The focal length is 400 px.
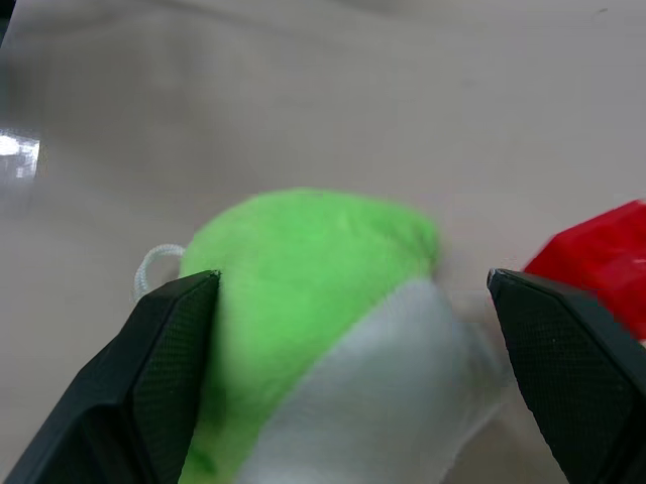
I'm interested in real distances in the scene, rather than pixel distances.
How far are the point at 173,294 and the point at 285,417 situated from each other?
0.102 feet

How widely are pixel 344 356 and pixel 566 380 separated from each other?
4.0cm

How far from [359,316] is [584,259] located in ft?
0.198

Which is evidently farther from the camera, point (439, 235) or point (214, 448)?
point (439, 235)

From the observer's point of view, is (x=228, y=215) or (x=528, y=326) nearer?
(x=528, y=326)

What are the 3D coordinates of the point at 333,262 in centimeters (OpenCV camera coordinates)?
(0.3, 0.5, 9.1)

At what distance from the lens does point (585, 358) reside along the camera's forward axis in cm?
6.5

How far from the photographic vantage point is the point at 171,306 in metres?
0.071

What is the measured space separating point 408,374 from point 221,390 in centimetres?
3.8

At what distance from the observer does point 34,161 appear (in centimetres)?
15.7

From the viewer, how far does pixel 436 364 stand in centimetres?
8.8

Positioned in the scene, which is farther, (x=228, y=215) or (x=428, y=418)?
(x=228, y=215)

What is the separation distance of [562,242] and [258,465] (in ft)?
0.292

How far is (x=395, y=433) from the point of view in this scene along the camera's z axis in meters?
0.079

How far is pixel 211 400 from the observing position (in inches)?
3.12

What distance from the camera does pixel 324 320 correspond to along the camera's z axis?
80 mm

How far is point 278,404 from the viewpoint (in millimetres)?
75

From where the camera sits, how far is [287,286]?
3.40 inches

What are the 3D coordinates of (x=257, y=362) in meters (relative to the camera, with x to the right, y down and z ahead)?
(-0.012, 0.024, 0.077)

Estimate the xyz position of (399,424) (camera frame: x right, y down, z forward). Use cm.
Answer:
(1.6, 3.7, 8.0)
